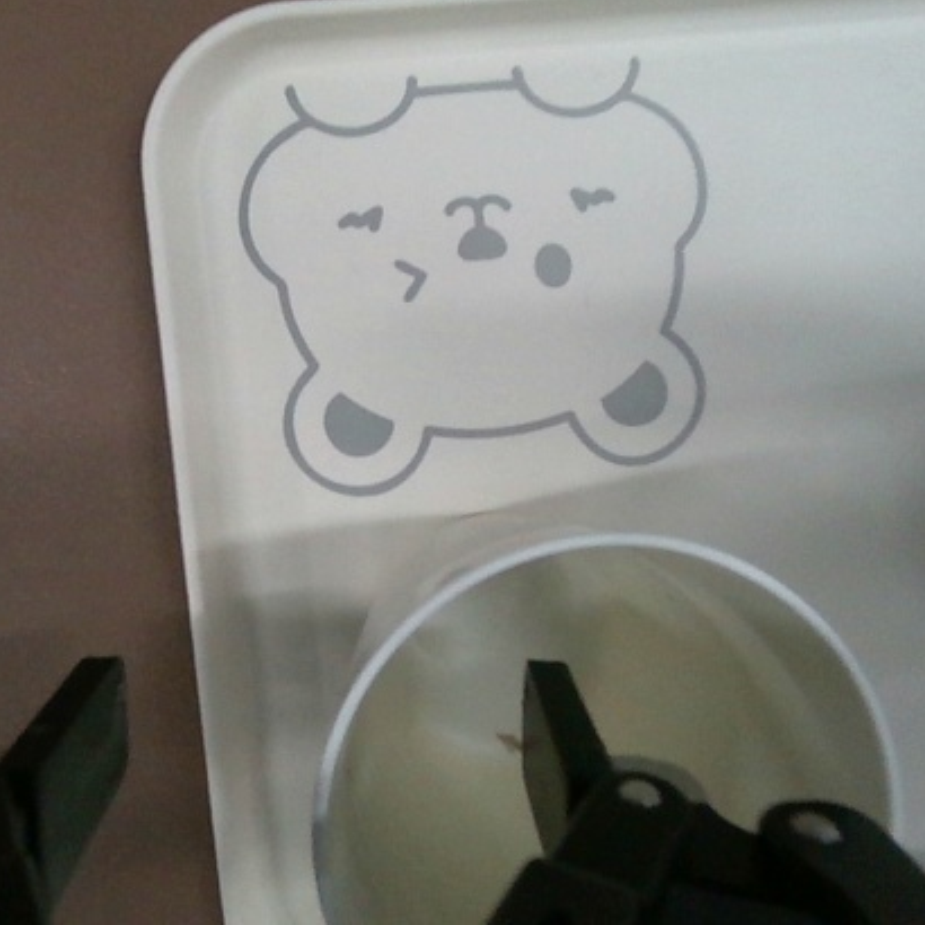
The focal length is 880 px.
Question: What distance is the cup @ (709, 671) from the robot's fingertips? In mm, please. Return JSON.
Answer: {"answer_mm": 77}

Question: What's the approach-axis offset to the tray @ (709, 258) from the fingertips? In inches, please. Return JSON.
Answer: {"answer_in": 1.6}

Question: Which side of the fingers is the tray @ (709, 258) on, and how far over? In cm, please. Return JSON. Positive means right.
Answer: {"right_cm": 8.5}

